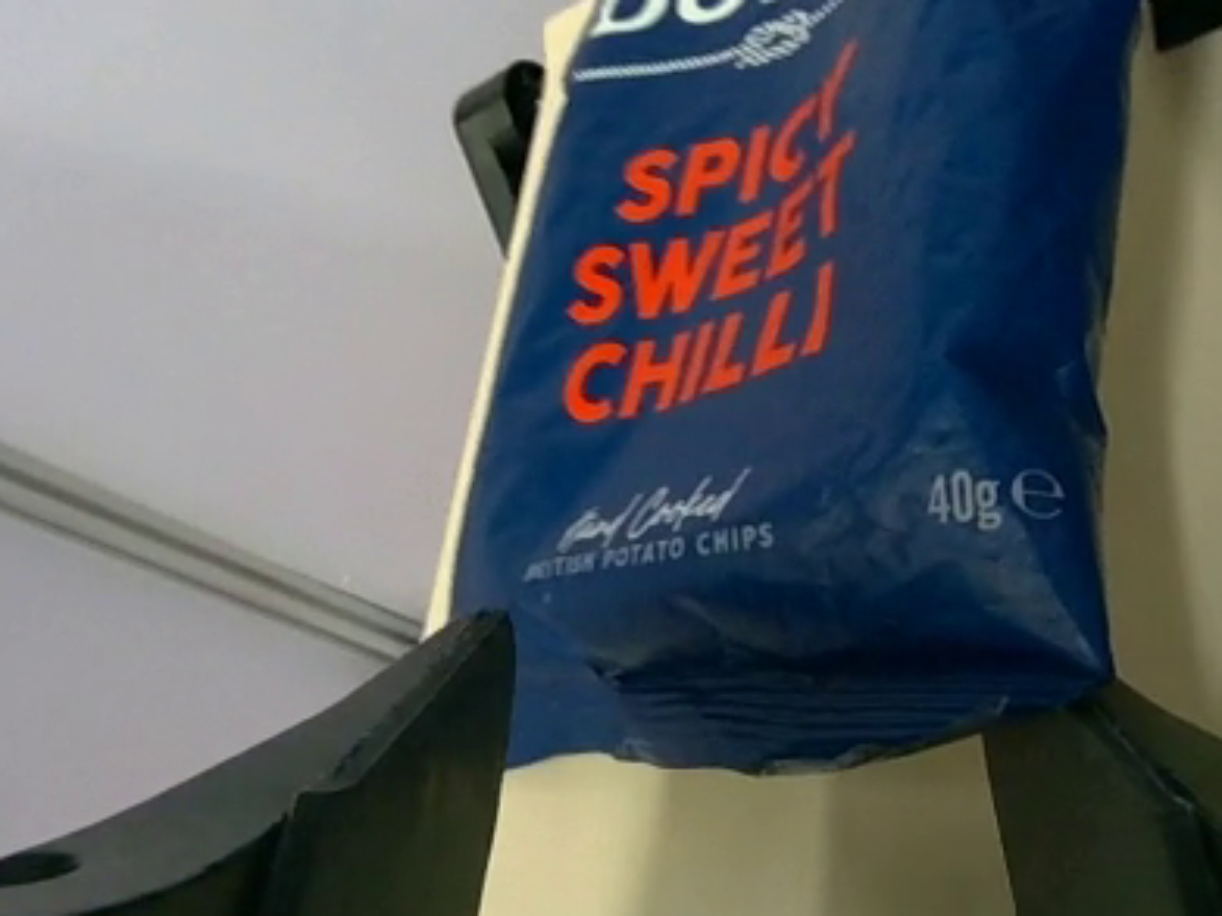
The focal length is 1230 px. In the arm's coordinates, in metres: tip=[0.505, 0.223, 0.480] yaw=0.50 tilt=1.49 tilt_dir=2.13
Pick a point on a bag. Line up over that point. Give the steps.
Bag: at (782, 517)
Spot straight below the gripper: (741, 641)
Offset right in the picture ≈ 0.024 m
Offset up in the picture ≈ -0.005 m (as if seen from straight overhead; perspective puts the point's pixel above the landing spot)
Picture right, in the arm's axes = (cos(yaw), sin(yaw)) = (cos(0.50), sin(0.50)) = (0.878, 0.479)
Picture up, in the arm's axes = (-sin(yaw), cos(yaw)) = (-0.479, 0.878)
Move = offset right · picture right + offset up · picture up = 0.024 · (0.878, 0.479) + (-0.005) · (-0.479, 0.878) = (0.023, 0.007) m
Target = tip + move = (0.505, 0.223) + (0.023, 0.007) = (0.528, 0.230) m
Distance to move = √(0.023² + 0.007²) = 0.024 m
Lined up to begin with (within 0.02 m)? 0.024 ≥ 0.02, so no
